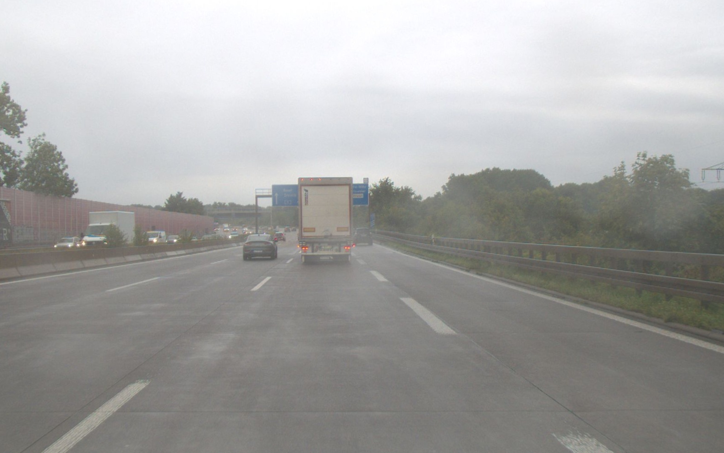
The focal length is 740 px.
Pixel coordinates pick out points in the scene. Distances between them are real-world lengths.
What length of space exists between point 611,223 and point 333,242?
41.0ft

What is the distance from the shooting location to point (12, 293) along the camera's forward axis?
734 inches

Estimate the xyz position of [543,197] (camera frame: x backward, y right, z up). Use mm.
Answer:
(-75696, 18414, 2789)

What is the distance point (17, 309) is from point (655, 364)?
11.8 meters

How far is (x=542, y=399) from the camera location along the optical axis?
689cm

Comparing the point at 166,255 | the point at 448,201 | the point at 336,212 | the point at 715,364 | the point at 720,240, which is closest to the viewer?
the point at 715,364

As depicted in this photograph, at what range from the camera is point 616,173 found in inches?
1081

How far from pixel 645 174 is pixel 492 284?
26.3ft

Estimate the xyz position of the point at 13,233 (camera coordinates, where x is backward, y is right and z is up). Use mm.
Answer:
(-51278, -24392, -451)

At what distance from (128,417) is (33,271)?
2285 centimetres

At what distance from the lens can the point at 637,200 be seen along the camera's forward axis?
24.9 metres

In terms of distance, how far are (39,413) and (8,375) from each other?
194 centimetres

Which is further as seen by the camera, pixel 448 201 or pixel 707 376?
pixel 448 201

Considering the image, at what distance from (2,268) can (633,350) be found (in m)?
21.3

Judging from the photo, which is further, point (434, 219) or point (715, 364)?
point (434, 219)

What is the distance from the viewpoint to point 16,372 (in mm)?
8047

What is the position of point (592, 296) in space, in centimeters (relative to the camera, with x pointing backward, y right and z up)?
(-1623, 501, -146)

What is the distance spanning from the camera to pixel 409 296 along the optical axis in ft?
57.9

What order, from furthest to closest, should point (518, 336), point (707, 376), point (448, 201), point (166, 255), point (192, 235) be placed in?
1. point (448, 201)
2. point (192, 235)
3. point (166, 255)
4. point (518, 336)
5. point (707, 376)

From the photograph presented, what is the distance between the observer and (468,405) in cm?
665

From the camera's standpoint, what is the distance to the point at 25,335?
10.8 m

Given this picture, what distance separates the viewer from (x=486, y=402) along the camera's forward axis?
671cm

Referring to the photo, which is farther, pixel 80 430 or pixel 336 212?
pixel 336 212
